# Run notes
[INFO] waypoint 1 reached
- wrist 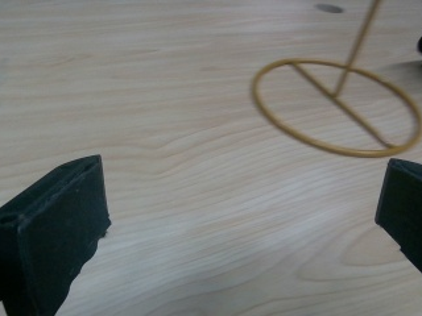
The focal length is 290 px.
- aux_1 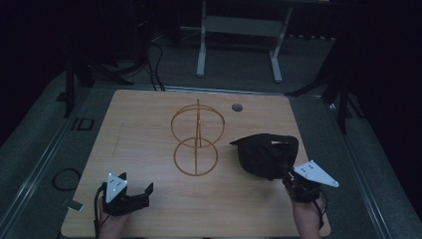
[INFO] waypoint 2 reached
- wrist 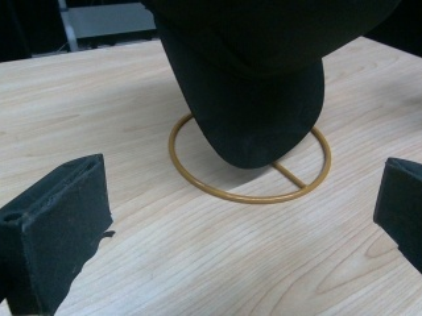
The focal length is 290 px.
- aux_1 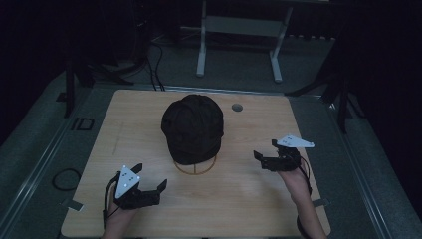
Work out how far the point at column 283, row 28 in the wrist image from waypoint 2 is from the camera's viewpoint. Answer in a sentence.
The point at column 283, row 28 in the wrist image from waypoint 2 lies at roughly 15.7 centimeters from the camera.

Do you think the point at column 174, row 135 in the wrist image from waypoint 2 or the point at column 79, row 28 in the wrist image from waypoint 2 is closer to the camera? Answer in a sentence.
Depth-wise, of the point at column 174, row 135 in the wrist image from waypoint 2 and the point at column 79, row 28 in the wrist image from waypoint 2, the nearer is the point at column 174, row 135 in the wrist image from waypoint 2.

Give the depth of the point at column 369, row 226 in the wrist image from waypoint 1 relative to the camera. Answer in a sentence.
From where the picture was taken, the point at column 369, row 226 in the wrist image from waypoint 1 is about 17.2 centimeters away.

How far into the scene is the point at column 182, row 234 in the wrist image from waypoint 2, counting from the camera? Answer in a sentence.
The camera is separated from the point at column 182, row 234 in the wrist image from waypoint 2 by 20.2 centimeters.

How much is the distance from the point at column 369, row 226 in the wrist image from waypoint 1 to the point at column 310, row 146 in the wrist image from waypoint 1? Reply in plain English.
Straight-line distance, the point at column 369, row 226 in the wrist image from waypoint 1 to the point at column 310, row 146 in the wrist image from waypoint 1: 7.2 centimeters.

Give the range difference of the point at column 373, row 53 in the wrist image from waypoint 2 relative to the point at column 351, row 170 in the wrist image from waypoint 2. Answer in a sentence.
The camera's distance to the point at column 373, row 53 in the wrist image from waypoint 2 is greater than its distance to the point at column 351, row 170 in the wrist image from waypoint 2 by 24.4 centimeters.

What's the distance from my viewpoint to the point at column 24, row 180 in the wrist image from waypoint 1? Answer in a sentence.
Looking through the camera, the point at column 24, row 180 in the wrist image from waypoint 1 is about 18.0 centimeters away.

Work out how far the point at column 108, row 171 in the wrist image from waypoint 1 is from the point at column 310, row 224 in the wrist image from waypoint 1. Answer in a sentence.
The vector from the point at column 108, row 171 in the wrist image from waypoint 1 to the point at column 310, row 224 in the wrist image from waypoint 1 has a length of 13.3 centimeters.

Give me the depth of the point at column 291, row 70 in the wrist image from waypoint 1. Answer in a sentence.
The distance between the camera and the point at column 291, row 70 in the wrist image from waypoint 1 comes out to 30.7 centimeters.

